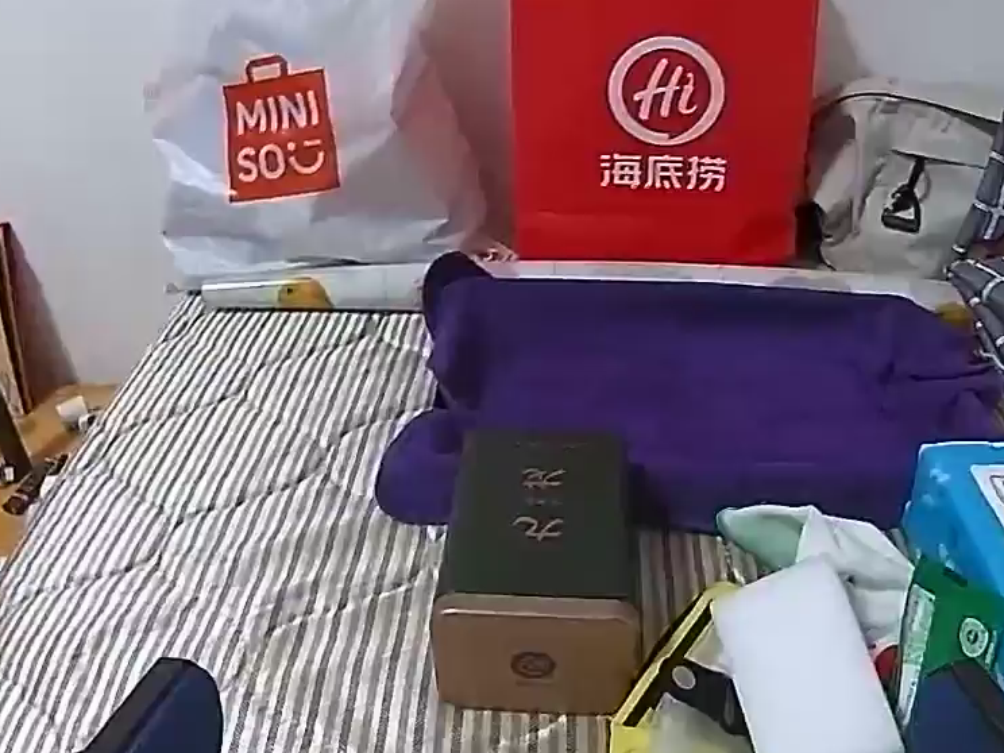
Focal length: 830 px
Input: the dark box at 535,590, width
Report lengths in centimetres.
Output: About 7.6 cm
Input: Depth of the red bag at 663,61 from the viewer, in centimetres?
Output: About 56.2 cm
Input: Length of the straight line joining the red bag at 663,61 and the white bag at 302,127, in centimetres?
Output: About 26.3 cm
